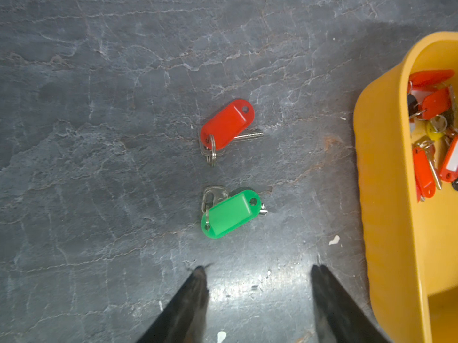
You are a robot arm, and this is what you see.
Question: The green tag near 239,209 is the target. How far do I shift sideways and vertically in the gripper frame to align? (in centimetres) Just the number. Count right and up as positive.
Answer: (-1.6, -2.5)

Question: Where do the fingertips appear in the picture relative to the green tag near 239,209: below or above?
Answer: below

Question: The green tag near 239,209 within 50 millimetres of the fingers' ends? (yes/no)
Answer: no

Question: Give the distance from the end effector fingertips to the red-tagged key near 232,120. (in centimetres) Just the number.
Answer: 11.0

